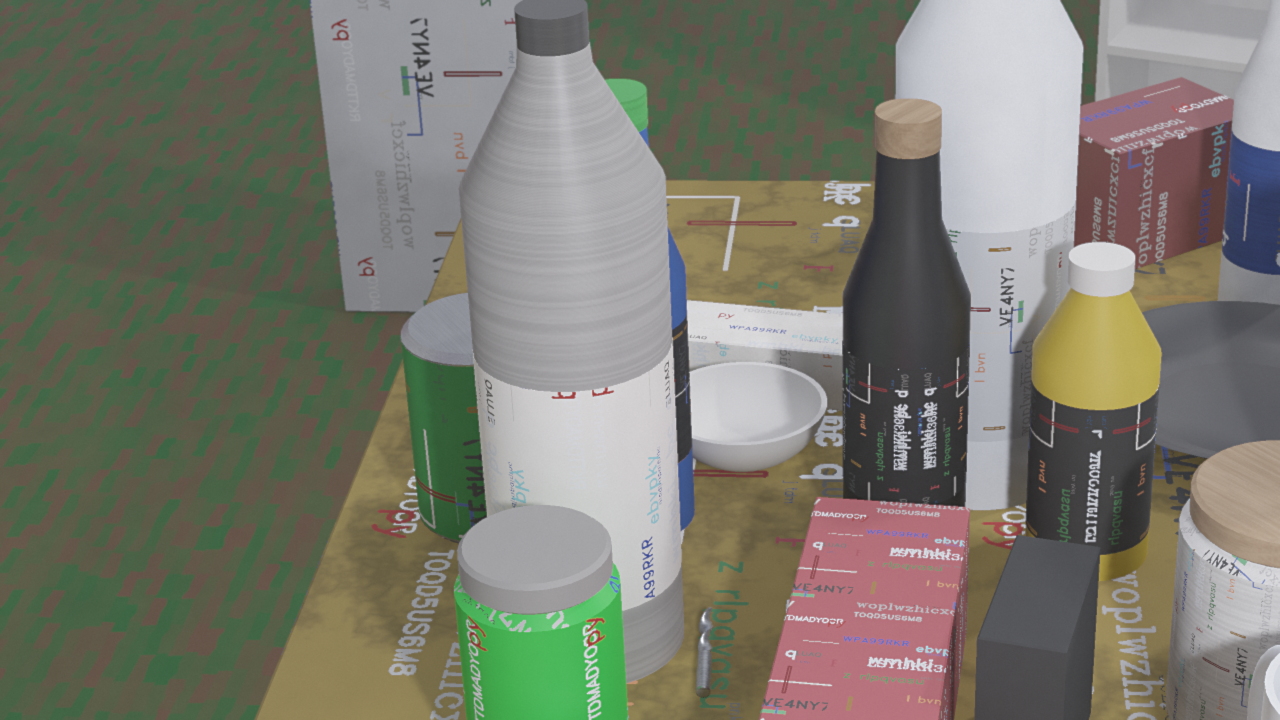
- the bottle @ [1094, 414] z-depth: 1.08m.
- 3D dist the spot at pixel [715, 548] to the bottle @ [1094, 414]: 0.20m.
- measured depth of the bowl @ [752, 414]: 1.27m.
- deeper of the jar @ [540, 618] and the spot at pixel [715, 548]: The spot at pixel [715, 548].
